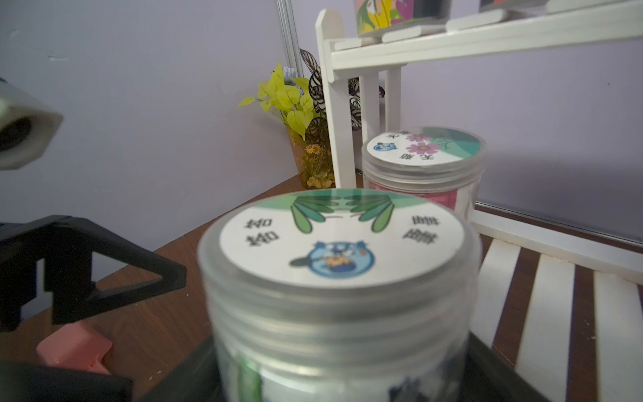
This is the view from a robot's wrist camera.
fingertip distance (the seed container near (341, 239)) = 0.050 m
